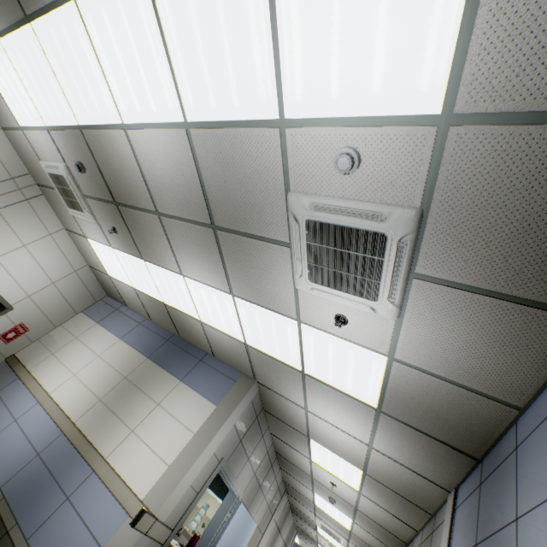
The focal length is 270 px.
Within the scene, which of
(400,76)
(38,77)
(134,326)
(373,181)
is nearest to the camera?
(400,76)

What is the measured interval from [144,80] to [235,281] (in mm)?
2150

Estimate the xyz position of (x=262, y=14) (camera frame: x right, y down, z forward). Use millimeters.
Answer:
(-63, -1521, 1609)

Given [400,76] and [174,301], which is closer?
[400,76]

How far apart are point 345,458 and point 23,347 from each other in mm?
7040

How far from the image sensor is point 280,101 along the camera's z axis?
185 centimetres

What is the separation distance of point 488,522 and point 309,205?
2.86 metres

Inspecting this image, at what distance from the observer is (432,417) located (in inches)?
108

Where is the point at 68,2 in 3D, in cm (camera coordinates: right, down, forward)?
(-179, -237, 239)

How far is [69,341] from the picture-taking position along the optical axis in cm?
609

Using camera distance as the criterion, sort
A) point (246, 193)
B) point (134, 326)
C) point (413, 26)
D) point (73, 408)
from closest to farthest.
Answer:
point (413, 26) < point (246, 193) < point (73, 408) < point (134, 326)

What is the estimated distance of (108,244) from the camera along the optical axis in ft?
16.9

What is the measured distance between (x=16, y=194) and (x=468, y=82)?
718 cm

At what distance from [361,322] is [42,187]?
21.3 ft

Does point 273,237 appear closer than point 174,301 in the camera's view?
Yes

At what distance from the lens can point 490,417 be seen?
2328mm

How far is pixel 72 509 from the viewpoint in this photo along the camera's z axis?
360cm

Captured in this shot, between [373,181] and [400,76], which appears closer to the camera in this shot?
[400,76]

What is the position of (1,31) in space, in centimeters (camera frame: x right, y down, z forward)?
(-320, -285, 322)

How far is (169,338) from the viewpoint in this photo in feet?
19.1

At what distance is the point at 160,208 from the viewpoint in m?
3.42

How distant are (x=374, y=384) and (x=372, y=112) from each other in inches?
102

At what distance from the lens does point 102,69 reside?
263 cm
